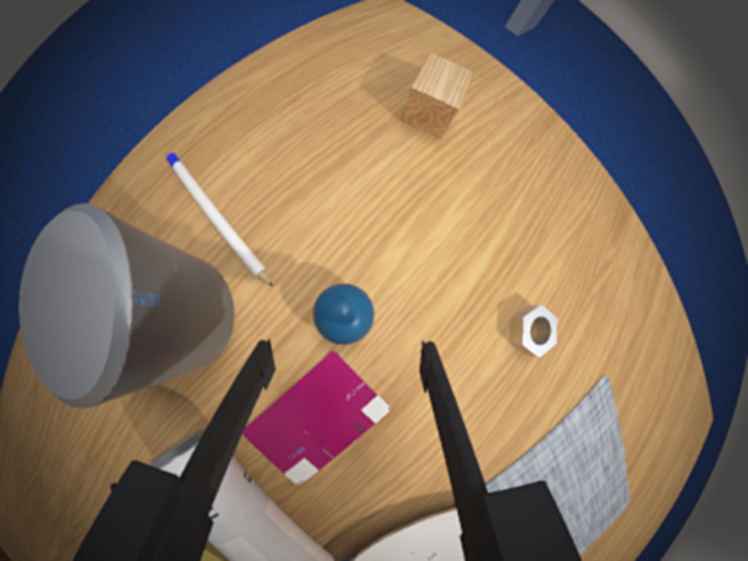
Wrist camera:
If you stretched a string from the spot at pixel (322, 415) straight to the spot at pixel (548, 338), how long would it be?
approximately 6in
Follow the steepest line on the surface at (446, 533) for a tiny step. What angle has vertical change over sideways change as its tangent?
approximately 0°
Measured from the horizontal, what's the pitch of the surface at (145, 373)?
approximately 89°
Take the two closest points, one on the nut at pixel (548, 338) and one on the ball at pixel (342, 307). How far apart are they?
approximately 4in
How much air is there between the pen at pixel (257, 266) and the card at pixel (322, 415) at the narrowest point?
approximately 2in
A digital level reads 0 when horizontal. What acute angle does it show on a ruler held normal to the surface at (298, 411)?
approximately 90°
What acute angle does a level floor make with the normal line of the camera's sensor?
approximately 79°
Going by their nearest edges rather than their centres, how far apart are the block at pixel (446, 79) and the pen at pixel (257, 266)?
approximately 6in
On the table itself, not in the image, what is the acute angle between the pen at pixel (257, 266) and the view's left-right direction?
approximately 46°
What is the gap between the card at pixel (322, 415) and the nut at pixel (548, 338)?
approximately 4in
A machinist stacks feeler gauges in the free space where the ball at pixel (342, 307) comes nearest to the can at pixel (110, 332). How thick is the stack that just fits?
approximately 2in
